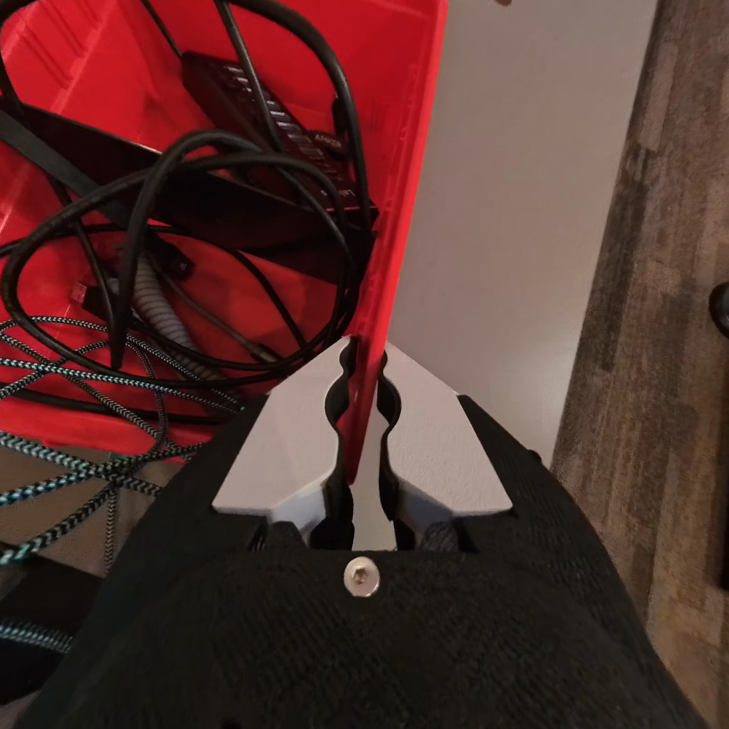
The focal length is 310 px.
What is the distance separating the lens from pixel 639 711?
3.8 cm

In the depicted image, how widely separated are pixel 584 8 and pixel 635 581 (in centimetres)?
133.2

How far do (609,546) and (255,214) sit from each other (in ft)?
4.225

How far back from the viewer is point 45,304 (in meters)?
0.188

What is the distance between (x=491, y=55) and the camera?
0.974ft

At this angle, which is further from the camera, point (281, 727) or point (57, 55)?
point (57, 55)

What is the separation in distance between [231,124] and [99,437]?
0.208 m

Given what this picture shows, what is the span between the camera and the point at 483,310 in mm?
244

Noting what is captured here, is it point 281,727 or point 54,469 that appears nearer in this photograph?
point 281,727

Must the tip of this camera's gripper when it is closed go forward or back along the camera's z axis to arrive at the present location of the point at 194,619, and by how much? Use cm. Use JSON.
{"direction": "back", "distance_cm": 10.8}

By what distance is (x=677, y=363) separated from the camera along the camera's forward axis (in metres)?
1.093

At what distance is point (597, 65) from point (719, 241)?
4.940 ft

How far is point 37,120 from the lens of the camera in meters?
0.147

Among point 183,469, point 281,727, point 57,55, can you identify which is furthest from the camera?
point 57,55

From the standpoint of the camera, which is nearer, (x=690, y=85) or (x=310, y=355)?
(x=310, y=355)

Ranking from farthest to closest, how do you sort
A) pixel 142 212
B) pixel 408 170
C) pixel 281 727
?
pixel 408 170 → pixel 142 212 → pixel 281 727

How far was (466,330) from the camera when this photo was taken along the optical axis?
9.41 inches

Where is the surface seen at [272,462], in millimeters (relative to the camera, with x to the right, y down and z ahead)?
(-22, 24, 74)

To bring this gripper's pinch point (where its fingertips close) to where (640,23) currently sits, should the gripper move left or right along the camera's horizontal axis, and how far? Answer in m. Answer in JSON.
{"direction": "right", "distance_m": 0.300}

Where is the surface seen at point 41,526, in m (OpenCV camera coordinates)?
(-0.191, 0.096, 0.181)

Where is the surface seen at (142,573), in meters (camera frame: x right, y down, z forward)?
(-0.039, 0.037, 0.054)

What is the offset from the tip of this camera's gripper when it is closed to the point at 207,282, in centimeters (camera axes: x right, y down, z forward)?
(-11.1, -4.4, 6.3)

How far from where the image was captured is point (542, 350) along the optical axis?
9.58 inches

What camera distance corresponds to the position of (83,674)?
4.3 cm

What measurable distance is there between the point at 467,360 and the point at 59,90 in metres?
0.302

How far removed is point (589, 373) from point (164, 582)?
1.275 meters

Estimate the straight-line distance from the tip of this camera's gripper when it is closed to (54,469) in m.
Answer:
0.208
